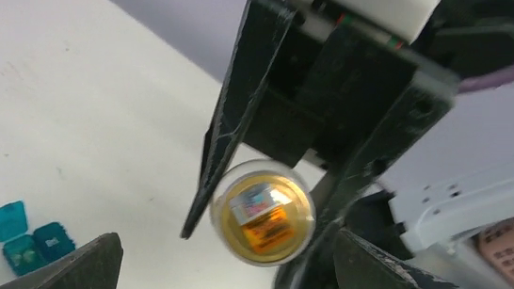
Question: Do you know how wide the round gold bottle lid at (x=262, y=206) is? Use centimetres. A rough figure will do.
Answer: 4 cm

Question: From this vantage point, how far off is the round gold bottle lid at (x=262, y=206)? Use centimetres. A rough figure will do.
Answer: 15 cm

